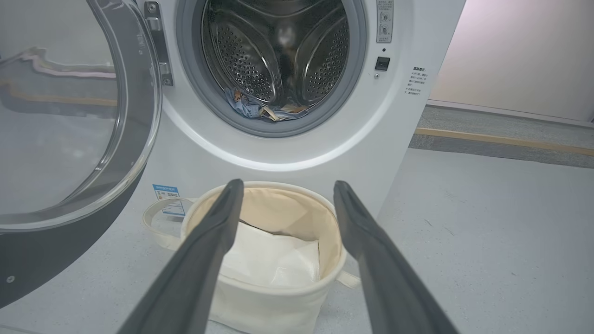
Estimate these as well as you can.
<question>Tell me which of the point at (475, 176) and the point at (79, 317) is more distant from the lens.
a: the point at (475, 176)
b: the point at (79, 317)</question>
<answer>a</answer>
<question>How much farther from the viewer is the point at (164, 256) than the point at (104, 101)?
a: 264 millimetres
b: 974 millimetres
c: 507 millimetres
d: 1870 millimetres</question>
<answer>a</answer>
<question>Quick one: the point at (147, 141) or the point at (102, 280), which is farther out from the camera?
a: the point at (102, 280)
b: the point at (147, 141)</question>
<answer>a</answer>
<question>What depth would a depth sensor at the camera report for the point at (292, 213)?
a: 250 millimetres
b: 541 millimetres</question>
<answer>b</answer>
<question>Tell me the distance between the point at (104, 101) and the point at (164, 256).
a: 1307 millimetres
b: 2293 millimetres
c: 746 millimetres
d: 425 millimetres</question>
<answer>d</answer>
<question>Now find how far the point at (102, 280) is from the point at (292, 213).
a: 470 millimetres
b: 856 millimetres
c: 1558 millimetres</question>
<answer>a</answer>
